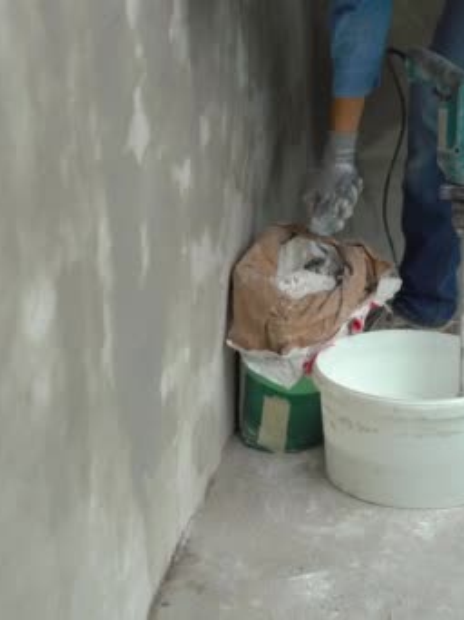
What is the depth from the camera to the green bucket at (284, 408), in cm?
224.8
